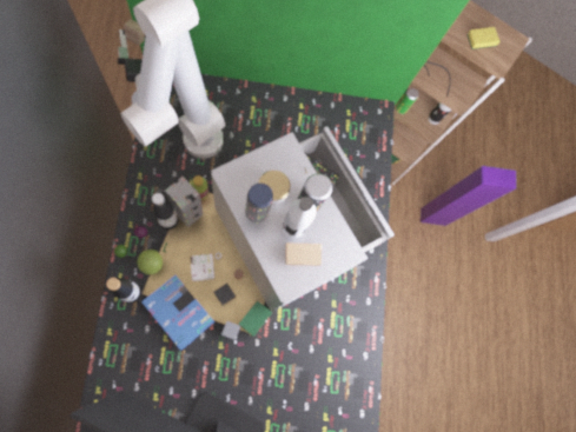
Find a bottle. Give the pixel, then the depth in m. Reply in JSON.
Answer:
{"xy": [298, 217], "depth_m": 0.981}

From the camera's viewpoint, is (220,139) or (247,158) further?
(220,139)

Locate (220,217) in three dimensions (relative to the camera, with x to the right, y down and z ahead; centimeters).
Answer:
(-22.0, 0.4, 139.2)

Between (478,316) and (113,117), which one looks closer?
(113,117)

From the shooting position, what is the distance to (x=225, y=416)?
4.049 ft

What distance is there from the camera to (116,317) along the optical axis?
4.196ft

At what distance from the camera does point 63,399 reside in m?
1.591

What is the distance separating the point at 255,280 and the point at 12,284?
27.37 inches

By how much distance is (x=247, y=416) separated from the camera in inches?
48.94

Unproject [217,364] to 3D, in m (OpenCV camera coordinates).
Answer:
(-0.216, 0.455, 1.282)

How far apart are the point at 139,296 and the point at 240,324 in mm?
326

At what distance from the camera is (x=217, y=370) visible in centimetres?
127.7

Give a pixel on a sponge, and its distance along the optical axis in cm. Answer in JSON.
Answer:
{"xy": [255, 318], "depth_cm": 130.5}

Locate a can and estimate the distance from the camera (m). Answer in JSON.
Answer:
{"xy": [316, 190], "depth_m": 1.033}

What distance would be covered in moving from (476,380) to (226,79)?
1.958m

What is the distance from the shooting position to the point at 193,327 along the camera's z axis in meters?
1.277

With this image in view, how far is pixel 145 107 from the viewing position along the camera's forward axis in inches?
42.88

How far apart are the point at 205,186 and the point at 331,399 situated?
767mm

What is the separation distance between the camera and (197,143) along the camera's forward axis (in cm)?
133.8
